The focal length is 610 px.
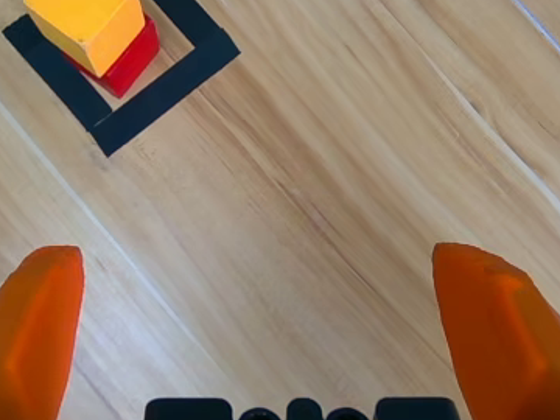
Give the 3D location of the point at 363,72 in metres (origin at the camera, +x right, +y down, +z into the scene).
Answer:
(0.050, -0.083, 0.378)

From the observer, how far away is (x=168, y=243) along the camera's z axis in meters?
0.35

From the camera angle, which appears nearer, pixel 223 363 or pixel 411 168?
pixel 223 363

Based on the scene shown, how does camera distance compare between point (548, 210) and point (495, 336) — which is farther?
point (548, 210)

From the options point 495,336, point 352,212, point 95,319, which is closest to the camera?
point 495,336

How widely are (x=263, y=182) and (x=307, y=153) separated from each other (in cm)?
3.2

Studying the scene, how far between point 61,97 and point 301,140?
0.14 m

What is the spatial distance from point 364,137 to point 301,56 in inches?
2.47

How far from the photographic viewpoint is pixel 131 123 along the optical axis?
0.36 metres

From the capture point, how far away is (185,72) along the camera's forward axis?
367 mm

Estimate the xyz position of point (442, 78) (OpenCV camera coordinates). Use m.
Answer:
(0.098, -0.080, 0.383)

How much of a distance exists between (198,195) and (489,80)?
19.1cm

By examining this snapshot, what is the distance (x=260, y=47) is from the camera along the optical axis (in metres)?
0.37

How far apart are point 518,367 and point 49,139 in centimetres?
31.0

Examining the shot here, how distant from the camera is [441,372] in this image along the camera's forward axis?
0.36m

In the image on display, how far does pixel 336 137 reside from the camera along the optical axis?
1.218 ft

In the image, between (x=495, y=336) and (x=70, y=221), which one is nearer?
(x=495, y=336)

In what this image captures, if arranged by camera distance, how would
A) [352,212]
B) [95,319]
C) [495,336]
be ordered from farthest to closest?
[352,212] → [95,319] → [495,336]

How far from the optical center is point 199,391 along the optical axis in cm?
34.3

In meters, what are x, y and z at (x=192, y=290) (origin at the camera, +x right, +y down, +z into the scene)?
(-0.051, 0.046, 0.350)

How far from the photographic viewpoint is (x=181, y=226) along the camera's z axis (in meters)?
0.35

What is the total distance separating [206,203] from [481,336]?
0.818 ft

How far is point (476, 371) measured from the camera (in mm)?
126
